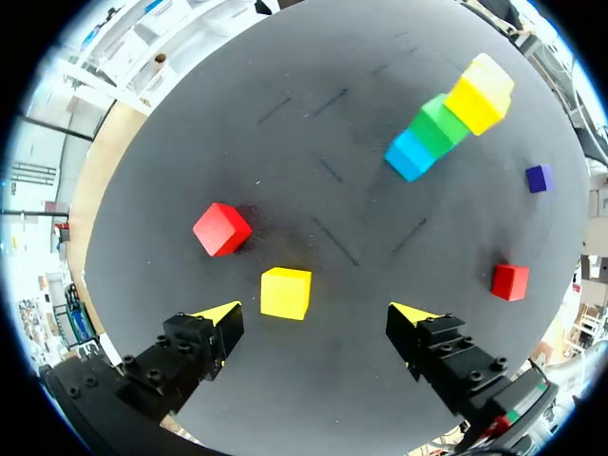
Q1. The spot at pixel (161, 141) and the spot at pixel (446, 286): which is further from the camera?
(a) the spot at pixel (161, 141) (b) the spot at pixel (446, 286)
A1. (a) the spot at pixel (161, 141)

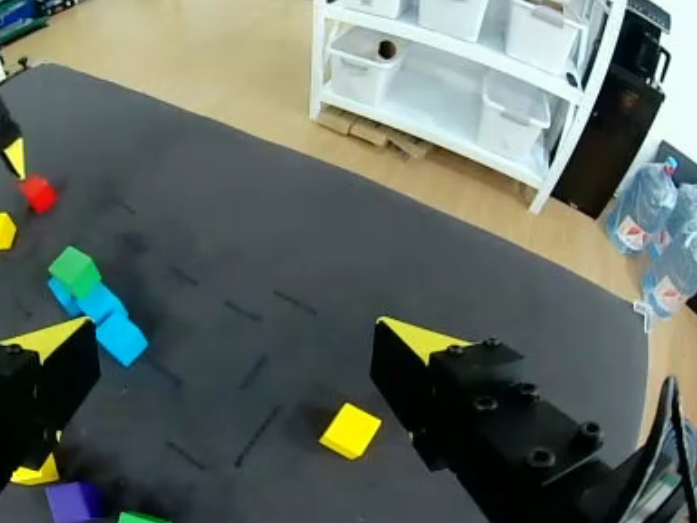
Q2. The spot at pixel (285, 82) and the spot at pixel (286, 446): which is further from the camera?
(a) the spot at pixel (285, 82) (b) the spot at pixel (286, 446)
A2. (a) the spot at pixel (285, 82)

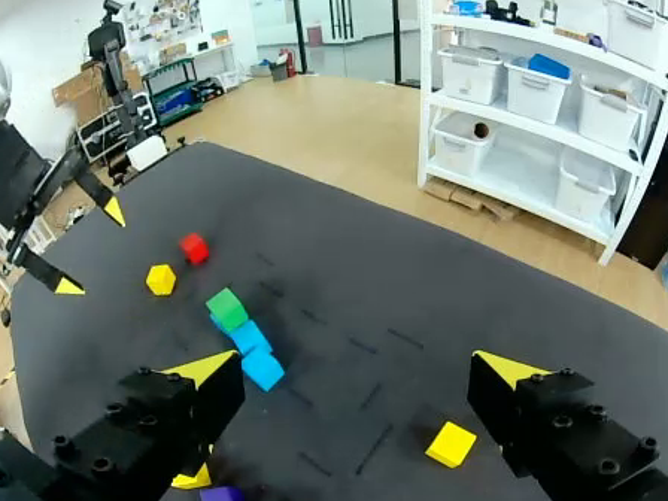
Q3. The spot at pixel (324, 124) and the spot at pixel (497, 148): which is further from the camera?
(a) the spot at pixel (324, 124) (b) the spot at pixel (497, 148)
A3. (a) the spot at pixel (324, 124)

